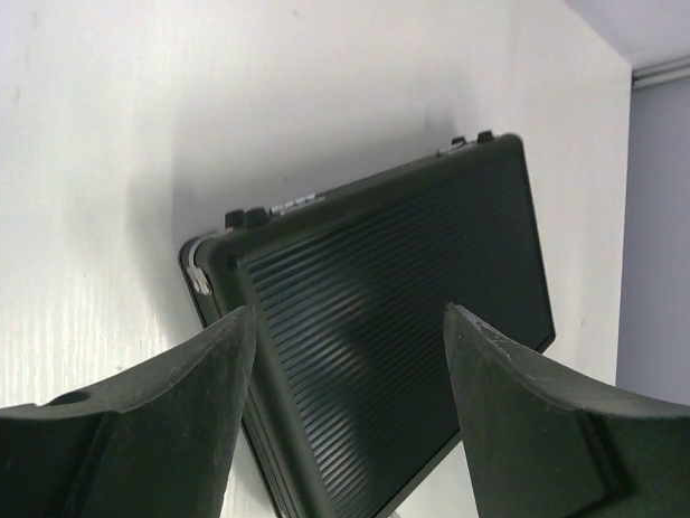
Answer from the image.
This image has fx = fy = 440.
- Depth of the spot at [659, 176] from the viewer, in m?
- 0.747 m
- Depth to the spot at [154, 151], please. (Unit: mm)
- 243 mm
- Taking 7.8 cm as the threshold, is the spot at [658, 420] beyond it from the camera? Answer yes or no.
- no
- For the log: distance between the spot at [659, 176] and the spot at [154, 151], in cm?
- 83.0 cm
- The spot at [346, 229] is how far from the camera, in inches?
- 10.0 in
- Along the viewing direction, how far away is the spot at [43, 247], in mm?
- 212 mm
